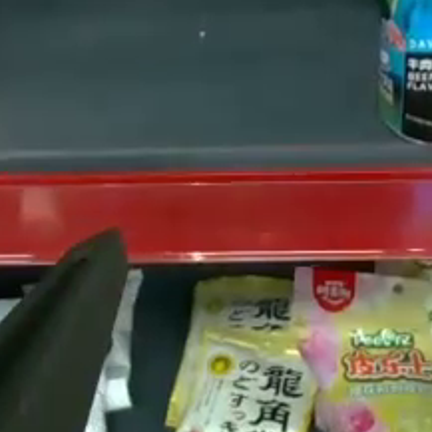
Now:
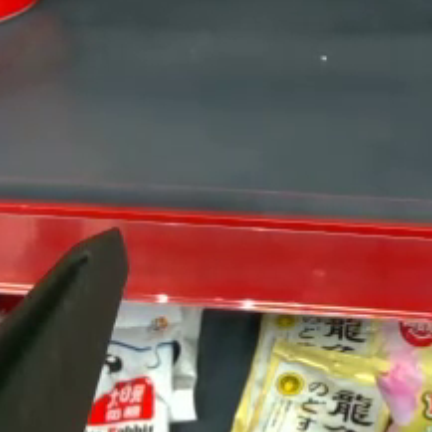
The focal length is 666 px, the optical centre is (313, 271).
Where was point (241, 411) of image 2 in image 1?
[176, 394]
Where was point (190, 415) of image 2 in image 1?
[125, 402]
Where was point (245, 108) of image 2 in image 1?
[126, 81]
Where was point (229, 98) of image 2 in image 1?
[112, 73]
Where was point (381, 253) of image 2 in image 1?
[250, 199]
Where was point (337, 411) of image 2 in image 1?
[268, 385]
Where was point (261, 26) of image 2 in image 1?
[145, 9]
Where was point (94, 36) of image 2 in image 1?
out of view
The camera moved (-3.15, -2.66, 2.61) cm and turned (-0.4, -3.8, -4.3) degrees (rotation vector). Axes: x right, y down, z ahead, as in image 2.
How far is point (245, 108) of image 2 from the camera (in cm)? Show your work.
Match in image 1: (126, 81)
Lens distortion: small
With the camera's turn undone = (126, 81) rotated by (0.4, 3.8, 4.3) degrees = (187, 67)
Disparity in x = 187 - 245 = -58 px
Pixels from centre = 187 - 313 = -126 px
Depth = (focal length · move right - pixels from centre · move ahead) / disparity = (666 · (-3.15) - (-126) · 2.61) / (-58) = (-2097.9 - (-328.86)) / (-58) = -1769.04 / (-58) = 30.5 cm
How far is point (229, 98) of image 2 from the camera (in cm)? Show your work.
Match in image 1: (112, 73)
Lens distortion: small
With the camera's turn undone = (112, 73) rotated by (0.4, 3.8, 4.3) degrees = (174, 59)
Disparity in x = 174 - 229 = -55 px
Pixels from centre = 174 - 313 = -139 px
Depth = (focal length · move right - pixels from centre · move ahead) / disparity = (666 · (-3.15) - (-139) · 2.61) / (-55) = (-2097.9 - (-362.79)) / (-55) = -1735.11 / (-55) = 31.5 cm
